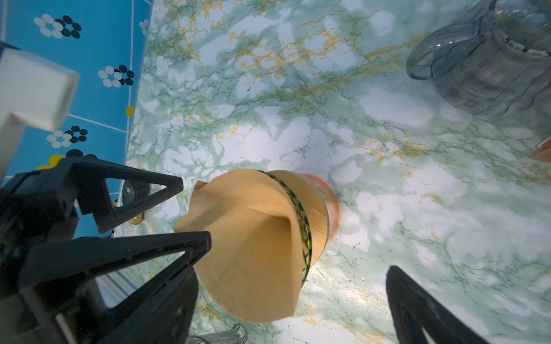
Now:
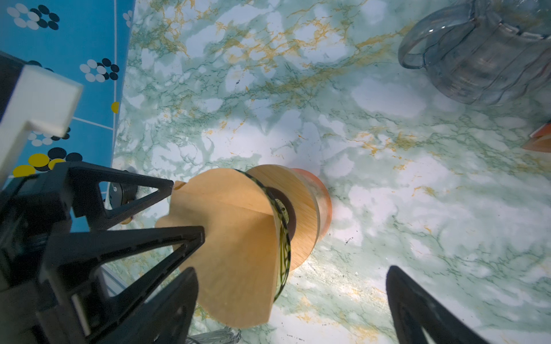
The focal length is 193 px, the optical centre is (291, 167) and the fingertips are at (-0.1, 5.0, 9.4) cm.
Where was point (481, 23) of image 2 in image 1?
[488, 38]
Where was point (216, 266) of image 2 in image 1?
[231, 266]
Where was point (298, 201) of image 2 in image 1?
[308, 206]
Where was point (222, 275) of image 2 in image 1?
[237, 275]
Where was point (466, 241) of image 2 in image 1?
[473, 249]
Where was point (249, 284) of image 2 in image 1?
[266, 282]
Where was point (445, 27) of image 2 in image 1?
[452, 42]
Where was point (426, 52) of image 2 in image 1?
[434, 63]
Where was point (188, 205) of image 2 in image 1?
[206, 207]
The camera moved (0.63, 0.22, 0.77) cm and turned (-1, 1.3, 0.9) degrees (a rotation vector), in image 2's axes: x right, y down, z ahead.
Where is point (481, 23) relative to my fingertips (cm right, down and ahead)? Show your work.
Same point in image 1: (488, 38)
Lens distortion: small
Without the rotation = (488, 38) rotated by (1, -1.3, -0.9) degrees = (479, 33)
Parallax in y = 33 - 23 = 10 px
Pixels from centre = 33 - 167 = -134 px
Depth = (focal length * move down - pixels from centre * move ahead) / parallax = (193 * 0.22 - (-134) * 0.77) / 10 = (42.46 - (-103.18)) / 10 = 145.64 / 10 = 14.6 cm
Right of the camera: about 14.5 cm
Down from the camera: about -10.4 cm
Offset = (right, down, depth) - fingertips = (14.5, -10.4, 14.6) - (-0.1, 5.0, 9.4) = (14.6, -15.4, 5.2) cm
Would the fingertips close on that exact spot? no
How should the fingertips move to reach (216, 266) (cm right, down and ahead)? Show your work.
Same point in image 1: (231, 266)
Lens distortion: small
Without the rotation = (231, 266) rotated by (1, -1.3, -0.9) degrees = (228, 263)
Parallax in x = 228 - 216 = 12 px
Pixels from centre = 228 - 291 = -63 px
Depth = (focal length * move right - pixels from centre * move ahead) / parallax = (193 * 0.63 - (-63) * 0.77) / 12 = (121.59 - (-48.51)) / 12 = 170.1 / 12 = 14.2 cm
Right of the camera: about -5.6 cm
Down from the camera: about 6.9 cm
Offset = (right, down, depth) - fingertips = (-5.6, 6.9, 14.2) - (-0.1, 5.0, 9.4) = (-5.5, 1.9, 4.8) cm
Would the fingertips close on that exact spot? no
